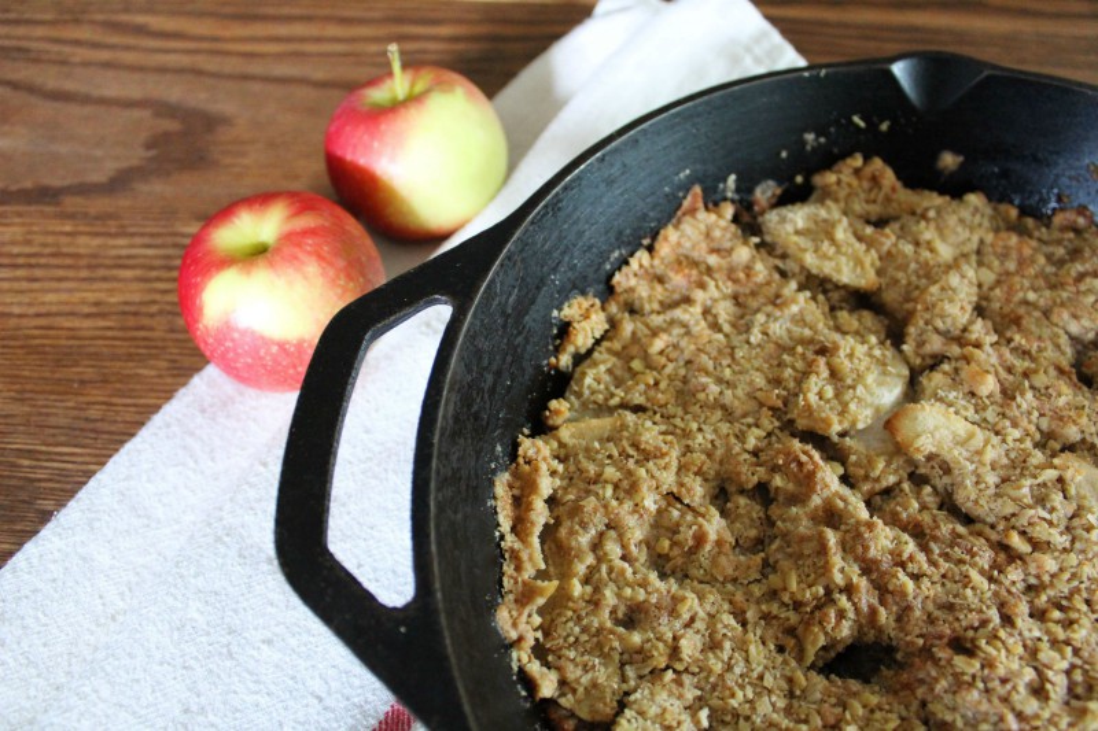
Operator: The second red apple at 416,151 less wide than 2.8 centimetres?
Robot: No.
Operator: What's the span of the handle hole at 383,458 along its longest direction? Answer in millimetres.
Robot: Roughly 94 millimetres.
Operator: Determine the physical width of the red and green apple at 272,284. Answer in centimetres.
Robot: Roughly 7.1 centimetres.
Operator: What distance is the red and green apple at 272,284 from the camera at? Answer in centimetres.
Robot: Roughly 52.3 centimetres.
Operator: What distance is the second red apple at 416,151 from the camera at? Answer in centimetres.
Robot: Roughly 56.0 centimetres.
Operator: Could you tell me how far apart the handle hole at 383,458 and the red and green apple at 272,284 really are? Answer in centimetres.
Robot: Roughly 7.2 centimetres.
